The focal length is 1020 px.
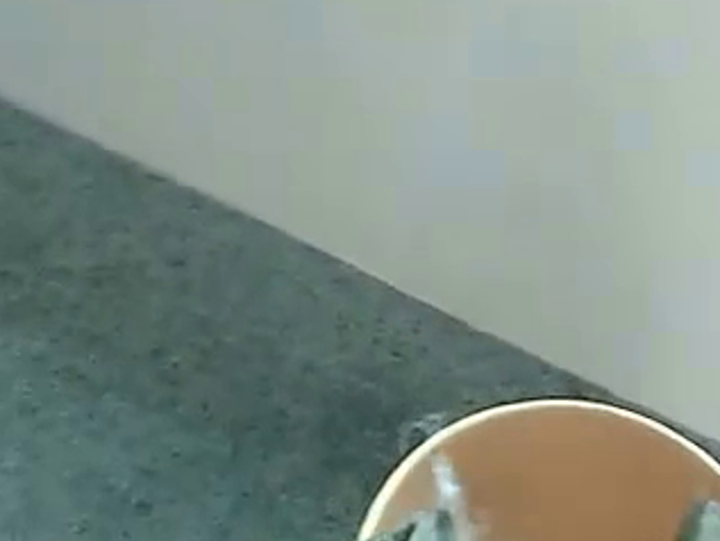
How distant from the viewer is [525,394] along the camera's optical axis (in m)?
0.457

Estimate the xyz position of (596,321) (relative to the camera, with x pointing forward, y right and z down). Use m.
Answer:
(0.439, 0.103, 0.022)

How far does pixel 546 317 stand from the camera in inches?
17.99

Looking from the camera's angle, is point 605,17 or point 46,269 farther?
point 46,269

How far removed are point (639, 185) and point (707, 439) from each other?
0.127 meters

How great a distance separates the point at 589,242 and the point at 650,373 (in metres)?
0.068

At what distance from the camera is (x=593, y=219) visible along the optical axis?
40.9 cm

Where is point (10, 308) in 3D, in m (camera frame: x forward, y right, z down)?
(0.512, -0.161, 0.018)

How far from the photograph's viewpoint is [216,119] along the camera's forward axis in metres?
0.524

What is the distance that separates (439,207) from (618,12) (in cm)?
13.8

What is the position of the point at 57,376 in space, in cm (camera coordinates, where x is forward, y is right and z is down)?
(47.7, -13.1, 4.7)

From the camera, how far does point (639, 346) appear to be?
0.432 meters

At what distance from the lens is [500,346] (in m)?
0.480

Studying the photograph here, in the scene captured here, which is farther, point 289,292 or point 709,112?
point 289,292

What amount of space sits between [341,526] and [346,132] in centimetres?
17.5

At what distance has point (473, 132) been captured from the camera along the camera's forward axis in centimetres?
42.4

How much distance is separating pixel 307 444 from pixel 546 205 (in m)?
0.143

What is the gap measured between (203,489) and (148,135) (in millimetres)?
218

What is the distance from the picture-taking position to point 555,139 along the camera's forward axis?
1.306 ft

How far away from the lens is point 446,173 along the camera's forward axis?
44.7 centimetres

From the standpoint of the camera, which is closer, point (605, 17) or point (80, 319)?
point (605, 17)
